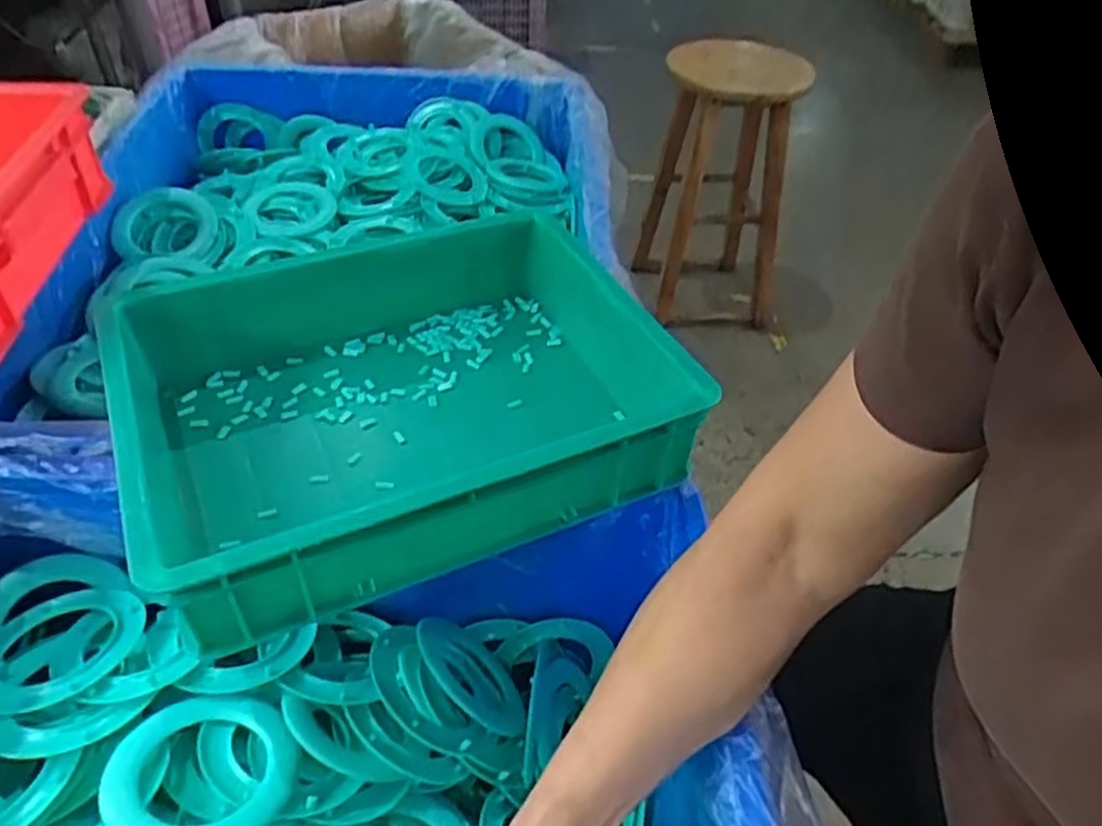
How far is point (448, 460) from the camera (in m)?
0.502
